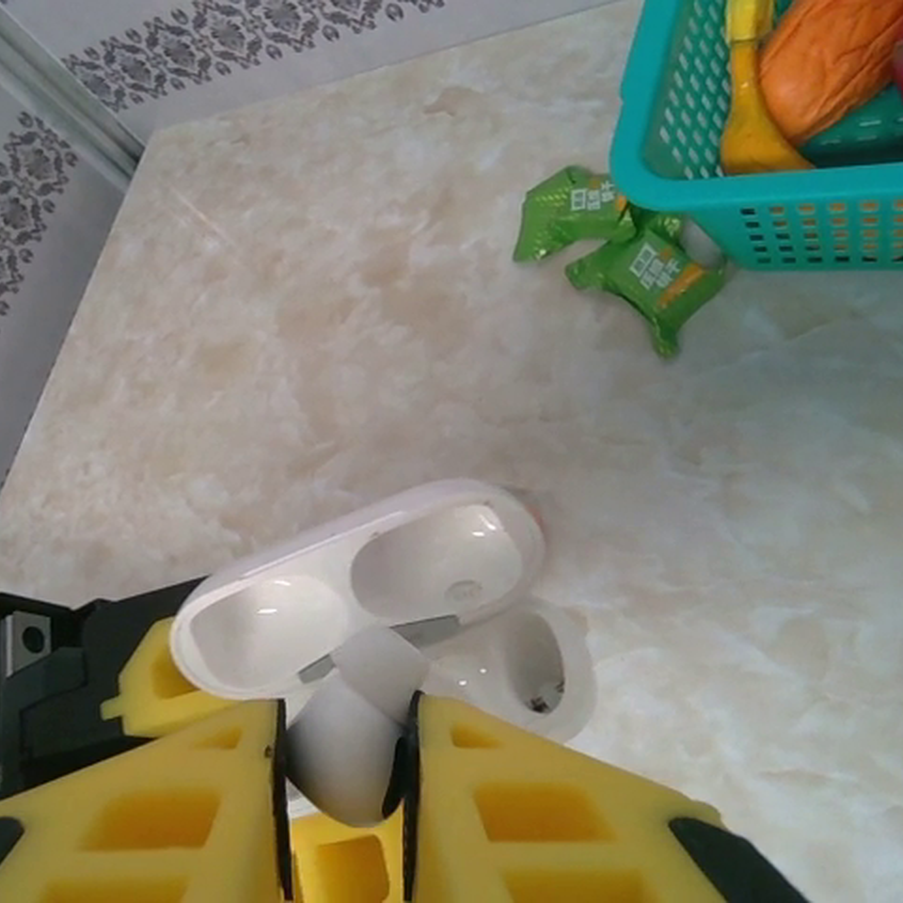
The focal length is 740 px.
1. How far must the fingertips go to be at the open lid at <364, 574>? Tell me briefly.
Something like 2.6 cm.
